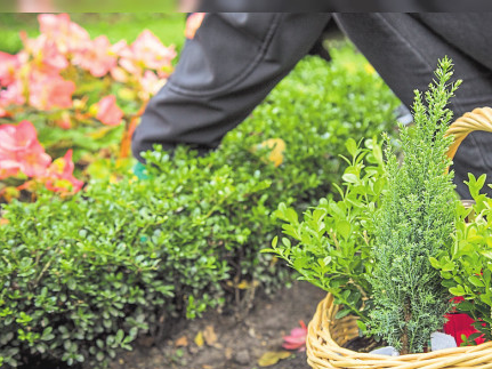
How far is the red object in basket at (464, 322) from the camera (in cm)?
132.3
